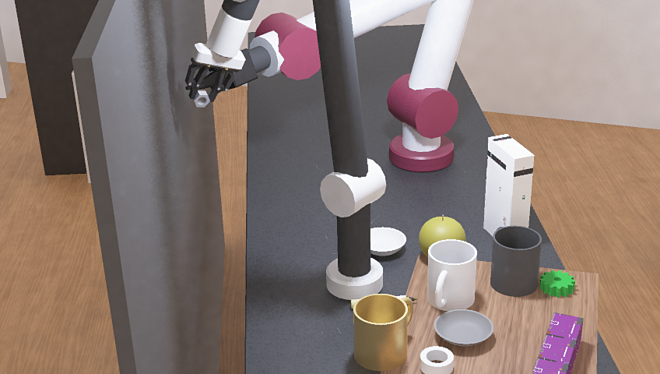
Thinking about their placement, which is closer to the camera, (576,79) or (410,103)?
(410,103)

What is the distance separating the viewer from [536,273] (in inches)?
63.44

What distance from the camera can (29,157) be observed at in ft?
12.399

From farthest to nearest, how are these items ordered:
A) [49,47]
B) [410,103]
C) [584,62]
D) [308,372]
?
1. [584,62]
2. [49,47]
3. [410,103]
4. [308,372]

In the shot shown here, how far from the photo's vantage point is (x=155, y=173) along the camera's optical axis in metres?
1.472

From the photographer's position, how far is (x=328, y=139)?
2.174 meters

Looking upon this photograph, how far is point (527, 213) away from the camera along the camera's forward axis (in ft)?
5.618

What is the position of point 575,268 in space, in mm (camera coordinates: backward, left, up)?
(-2990, -741, -245)

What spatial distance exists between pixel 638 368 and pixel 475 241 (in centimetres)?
102.1

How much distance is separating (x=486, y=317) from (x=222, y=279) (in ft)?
4.946

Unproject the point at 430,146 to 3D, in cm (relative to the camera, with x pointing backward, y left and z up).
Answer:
(-202.3, -20.6, 8.3)

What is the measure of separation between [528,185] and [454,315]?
0.285m

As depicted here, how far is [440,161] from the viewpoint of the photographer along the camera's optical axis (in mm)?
2014

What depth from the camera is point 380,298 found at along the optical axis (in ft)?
4.869

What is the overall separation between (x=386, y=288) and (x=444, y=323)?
0.143 m

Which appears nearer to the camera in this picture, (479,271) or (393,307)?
(393,307)

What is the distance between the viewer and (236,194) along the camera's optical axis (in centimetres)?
346.7

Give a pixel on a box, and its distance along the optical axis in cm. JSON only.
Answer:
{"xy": [507, 184], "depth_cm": 169.2}
